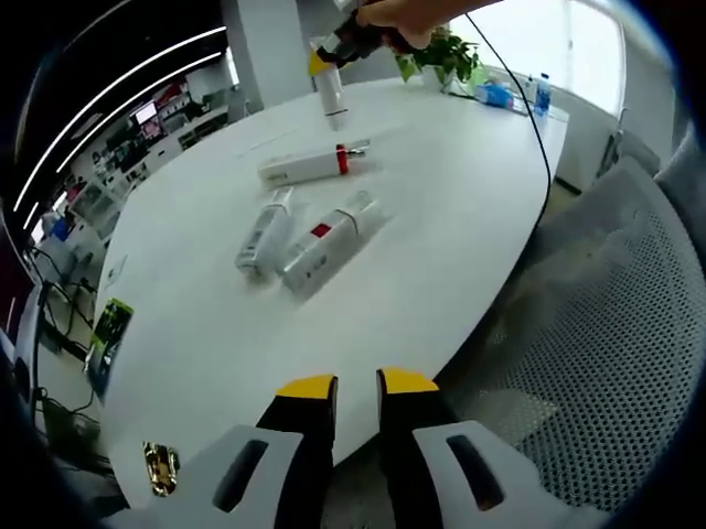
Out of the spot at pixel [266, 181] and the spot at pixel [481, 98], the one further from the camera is the spot at pixel [481, 98].
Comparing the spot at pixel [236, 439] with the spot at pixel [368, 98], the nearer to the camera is the spot at pixel [236, 439].
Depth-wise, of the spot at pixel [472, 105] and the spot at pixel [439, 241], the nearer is the spot at pixel [439, 241].
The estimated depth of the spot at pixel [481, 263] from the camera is 19.4 cm.
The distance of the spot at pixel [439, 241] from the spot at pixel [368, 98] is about 74.0 cm.
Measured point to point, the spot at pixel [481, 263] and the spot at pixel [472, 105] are 73.2 cm apart.
